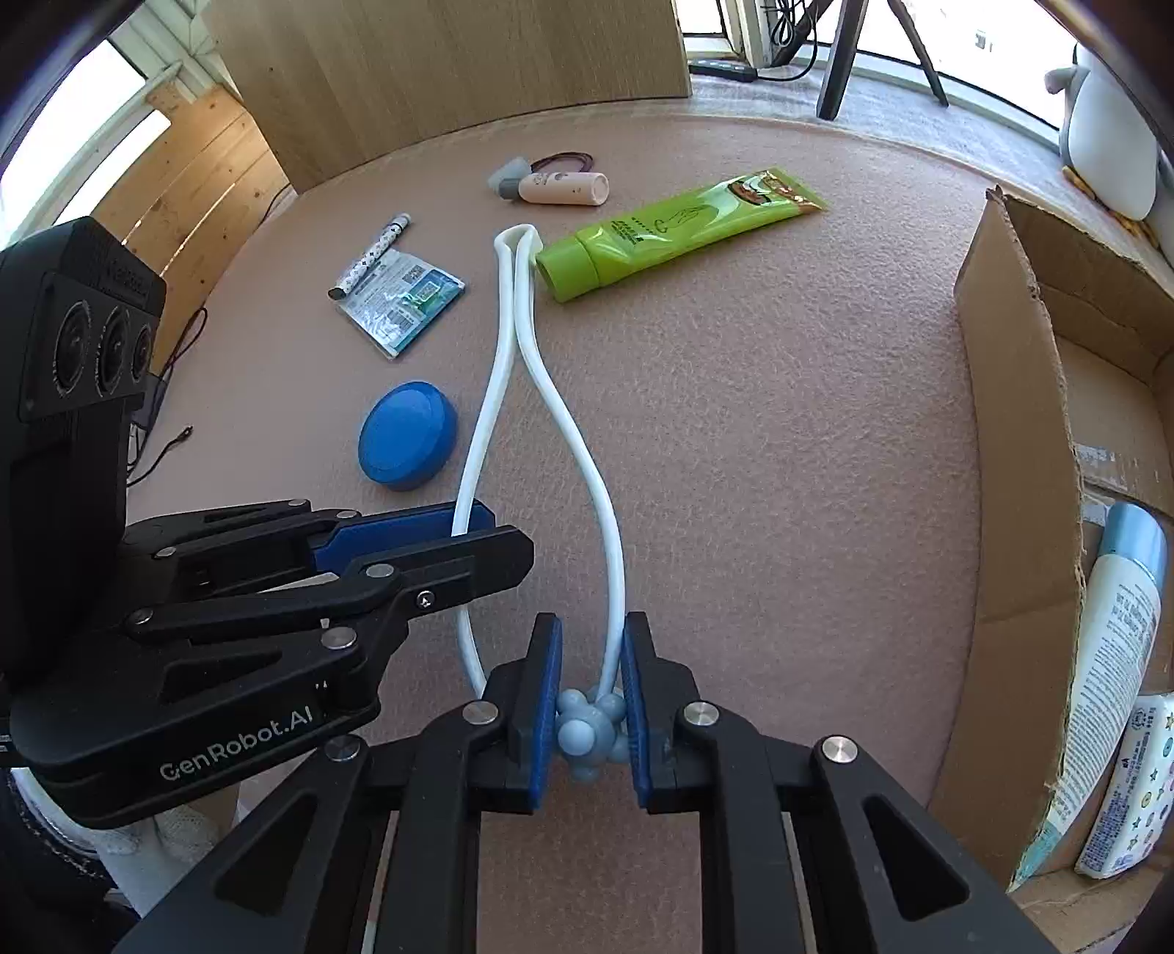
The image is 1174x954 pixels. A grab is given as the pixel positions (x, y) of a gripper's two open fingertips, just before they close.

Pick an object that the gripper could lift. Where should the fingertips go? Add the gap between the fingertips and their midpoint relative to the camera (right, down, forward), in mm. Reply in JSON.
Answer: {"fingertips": [[492, 200], [616, 198]], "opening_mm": 90, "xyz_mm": [-24, -188, 224]}

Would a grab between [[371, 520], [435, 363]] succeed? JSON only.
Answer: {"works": true}

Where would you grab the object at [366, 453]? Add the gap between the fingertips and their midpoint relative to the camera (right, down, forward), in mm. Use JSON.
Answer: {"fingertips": [[366, 504], [456, 376]], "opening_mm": 72, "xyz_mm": [-81, -32, 193]}

